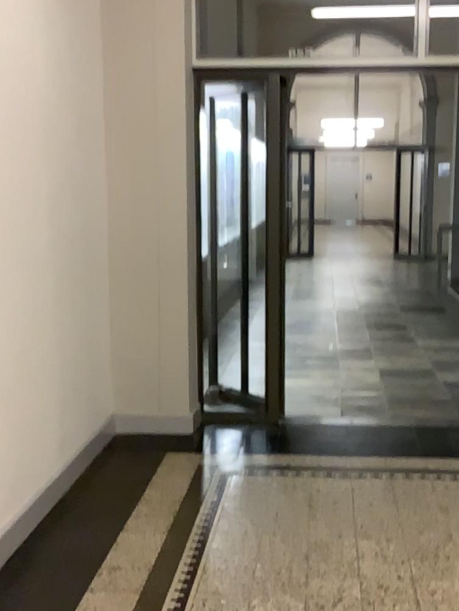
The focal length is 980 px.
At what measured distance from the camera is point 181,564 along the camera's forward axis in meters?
3.69

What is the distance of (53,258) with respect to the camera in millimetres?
4660

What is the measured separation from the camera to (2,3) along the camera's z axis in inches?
154

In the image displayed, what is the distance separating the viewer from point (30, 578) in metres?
3.61

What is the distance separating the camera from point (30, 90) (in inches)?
169
